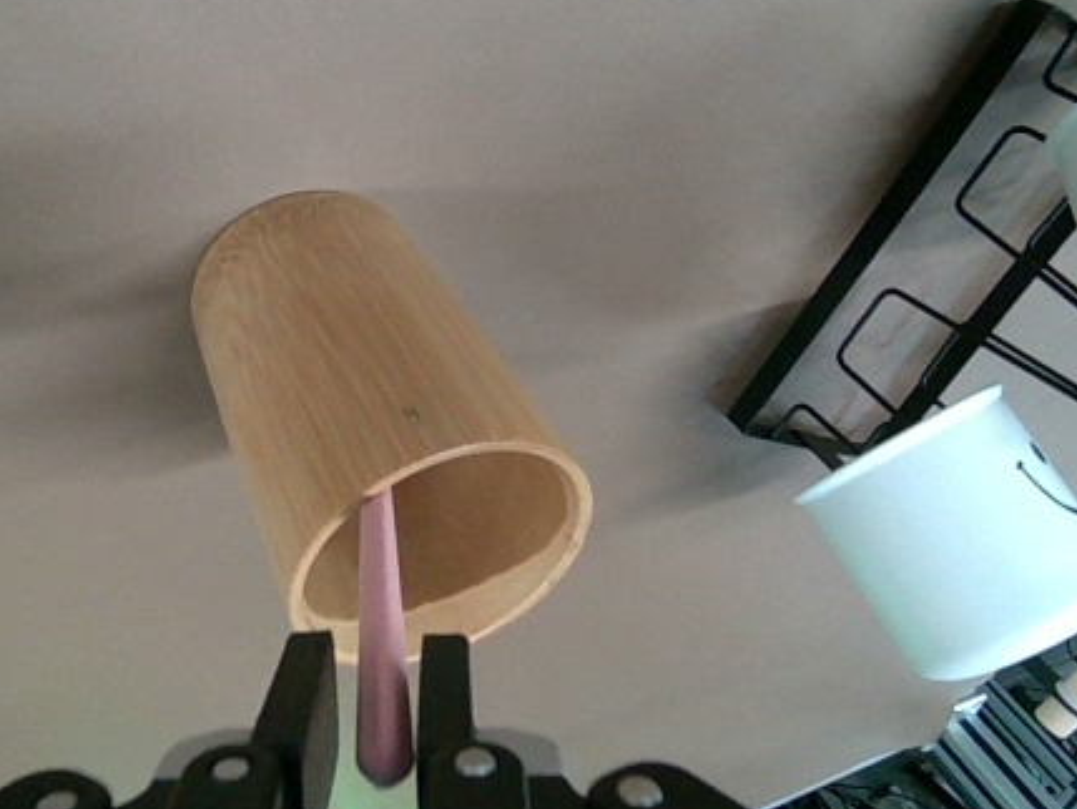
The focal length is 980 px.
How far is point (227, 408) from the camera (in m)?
0.276
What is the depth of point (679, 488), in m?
0.495
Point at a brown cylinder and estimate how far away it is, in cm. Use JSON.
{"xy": [382, 413], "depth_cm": 22.9}
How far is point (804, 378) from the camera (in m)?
0.460
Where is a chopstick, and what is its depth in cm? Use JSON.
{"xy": [382, 639], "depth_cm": 16.8}
